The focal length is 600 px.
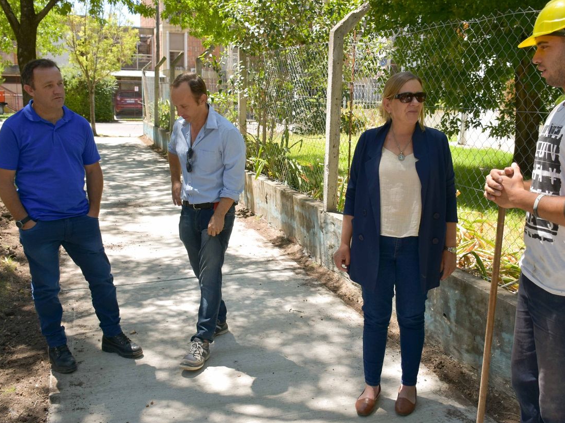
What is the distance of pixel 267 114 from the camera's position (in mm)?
8721

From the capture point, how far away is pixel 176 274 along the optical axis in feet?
19.3

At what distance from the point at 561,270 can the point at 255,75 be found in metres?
7.09

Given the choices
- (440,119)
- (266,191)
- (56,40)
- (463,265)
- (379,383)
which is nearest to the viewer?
(379,383)

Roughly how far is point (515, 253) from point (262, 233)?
150 inches

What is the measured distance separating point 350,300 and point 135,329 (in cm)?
177

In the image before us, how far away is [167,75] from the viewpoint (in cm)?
1903

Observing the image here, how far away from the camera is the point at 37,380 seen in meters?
3.82

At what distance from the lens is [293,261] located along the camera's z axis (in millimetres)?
6307

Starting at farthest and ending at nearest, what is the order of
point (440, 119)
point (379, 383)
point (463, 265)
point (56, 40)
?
point (56, 40) → point (440, 119) → point (463, 265) → point (379, 383)

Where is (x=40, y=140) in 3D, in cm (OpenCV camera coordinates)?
(-150, -44, 378)

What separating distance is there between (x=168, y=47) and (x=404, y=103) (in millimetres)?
37143

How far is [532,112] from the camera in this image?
467 centimetres

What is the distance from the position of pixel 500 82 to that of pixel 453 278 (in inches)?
83.6

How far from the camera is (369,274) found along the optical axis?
10.6 feet

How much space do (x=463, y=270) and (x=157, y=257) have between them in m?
3.52

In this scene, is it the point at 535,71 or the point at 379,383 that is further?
the point at 535,71

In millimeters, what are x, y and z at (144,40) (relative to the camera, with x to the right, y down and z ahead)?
(-13156, -16371, 57564)

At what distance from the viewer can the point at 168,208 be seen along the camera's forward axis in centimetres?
911

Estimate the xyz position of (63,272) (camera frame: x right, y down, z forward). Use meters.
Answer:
(-2.12, 0.60, 5.96)

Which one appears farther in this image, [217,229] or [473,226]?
[473,226]

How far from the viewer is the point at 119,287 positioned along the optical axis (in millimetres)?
5563

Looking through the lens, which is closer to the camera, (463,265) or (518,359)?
(518,359)
